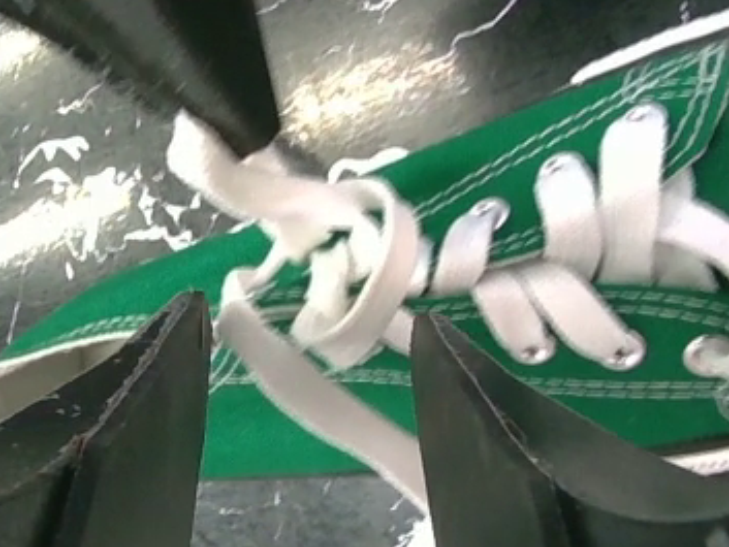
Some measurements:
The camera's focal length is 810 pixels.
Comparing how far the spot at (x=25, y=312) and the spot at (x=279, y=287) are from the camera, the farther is the spot at (x=25, y=312).
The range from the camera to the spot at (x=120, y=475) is 0.09 meters.
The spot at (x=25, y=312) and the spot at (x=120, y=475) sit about 0.23 meters from each other.
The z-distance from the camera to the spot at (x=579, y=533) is 0.06 meters.
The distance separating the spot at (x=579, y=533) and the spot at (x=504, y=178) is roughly 0.12 meters.
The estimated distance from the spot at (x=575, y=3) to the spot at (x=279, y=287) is 0.11 meters.
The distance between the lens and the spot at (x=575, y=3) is 0.21 meters.
